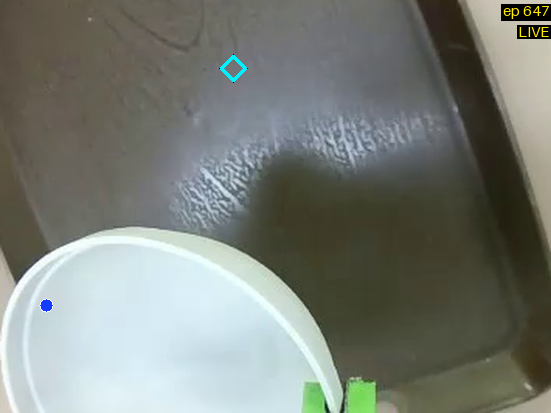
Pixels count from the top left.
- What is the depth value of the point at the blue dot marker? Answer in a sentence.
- The distance between the lens and the point at the blue dot marker is 162 mm.
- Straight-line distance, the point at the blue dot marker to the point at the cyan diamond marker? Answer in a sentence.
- The straight-line distance between the point at the blue dot marker and the point at the cyan diamond marker is 165 mm.
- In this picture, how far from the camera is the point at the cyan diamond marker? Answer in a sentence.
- Along the camera's viewing axis, the point at the cyan diamond marker is 284 mm out.
